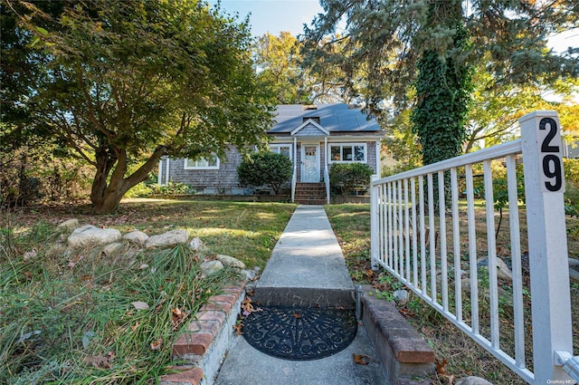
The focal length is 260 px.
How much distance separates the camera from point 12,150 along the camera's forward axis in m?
6.02

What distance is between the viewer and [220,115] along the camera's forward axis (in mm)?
5539

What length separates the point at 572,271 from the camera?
2635 millimetres

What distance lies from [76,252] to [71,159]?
7.23 metres

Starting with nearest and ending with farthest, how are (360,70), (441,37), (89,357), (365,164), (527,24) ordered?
(89,357)
(441,37)
(527,24)
(360,70)
(365,164)

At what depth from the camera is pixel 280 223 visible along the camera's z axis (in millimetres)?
5371

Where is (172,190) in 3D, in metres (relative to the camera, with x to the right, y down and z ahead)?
(-5.47, -0.08, 12.05)

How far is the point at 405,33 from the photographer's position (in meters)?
4.32

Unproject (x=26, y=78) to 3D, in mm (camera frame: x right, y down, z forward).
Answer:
(-5425, -2353, 5332)

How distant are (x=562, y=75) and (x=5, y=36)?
31.5 ft

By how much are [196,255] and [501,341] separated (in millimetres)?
2268

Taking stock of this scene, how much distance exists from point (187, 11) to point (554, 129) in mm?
6030

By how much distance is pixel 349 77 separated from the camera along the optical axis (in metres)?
6.02

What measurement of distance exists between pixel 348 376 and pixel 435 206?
523 centimetres

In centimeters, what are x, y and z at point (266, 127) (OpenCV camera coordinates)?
(-62, -175, 694)

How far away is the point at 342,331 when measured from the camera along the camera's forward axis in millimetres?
1804

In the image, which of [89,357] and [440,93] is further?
[440,93]

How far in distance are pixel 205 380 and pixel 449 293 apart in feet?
6.46

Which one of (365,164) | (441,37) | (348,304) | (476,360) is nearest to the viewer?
(476,360)

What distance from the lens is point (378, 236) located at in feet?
8.52

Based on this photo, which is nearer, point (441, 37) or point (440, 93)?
point (441, 37)

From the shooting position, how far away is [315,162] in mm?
12719

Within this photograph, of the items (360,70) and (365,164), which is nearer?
(360,70)
